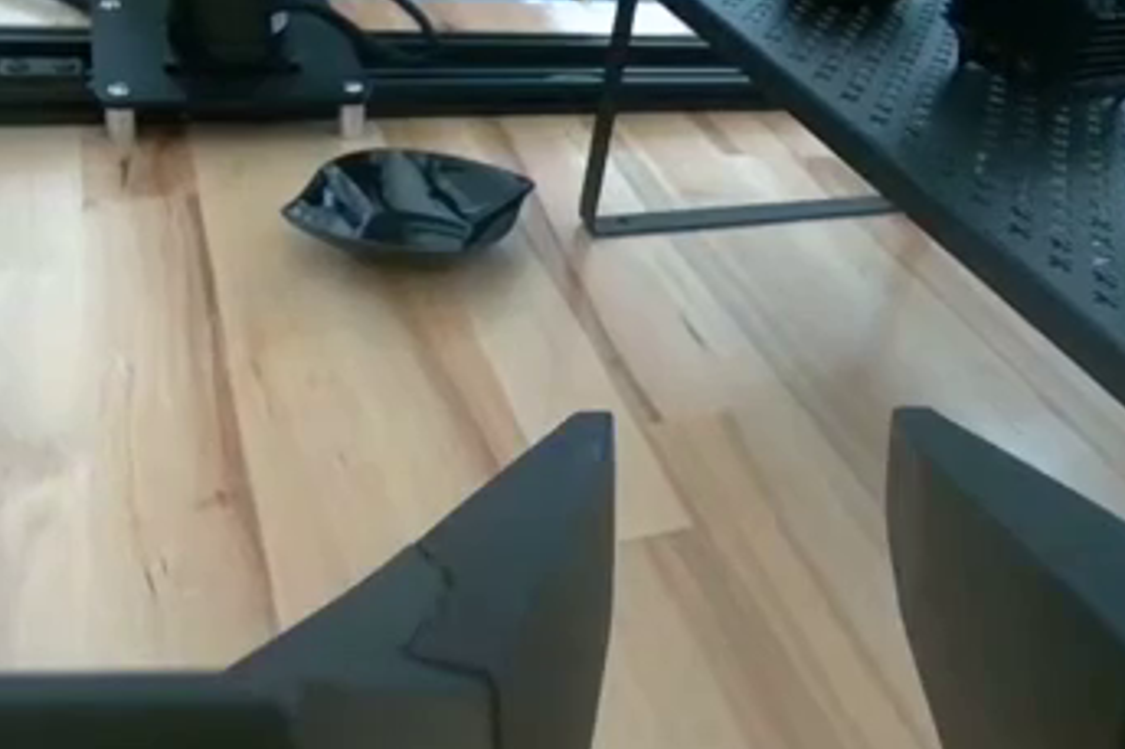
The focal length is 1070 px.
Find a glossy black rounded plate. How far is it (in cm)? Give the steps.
Location: (403, 204)
Endpoints: (286, 206), (521, 206)
Apparent span = 521 − 286 = 235 px
Real span ≈ 9.8 cm
Distance = focal length × real span / apparent span = 1070 × 9.8 / 235 = 44.6 cm
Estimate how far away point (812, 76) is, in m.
0.35
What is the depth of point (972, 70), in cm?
37.4
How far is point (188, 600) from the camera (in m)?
0.30
